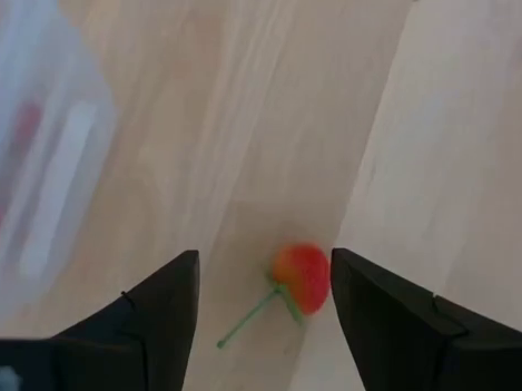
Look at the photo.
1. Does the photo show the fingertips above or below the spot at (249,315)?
Above.
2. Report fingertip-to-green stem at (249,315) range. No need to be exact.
2 inches.
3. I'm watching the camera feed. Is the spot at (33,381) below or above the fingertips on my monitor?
Below.
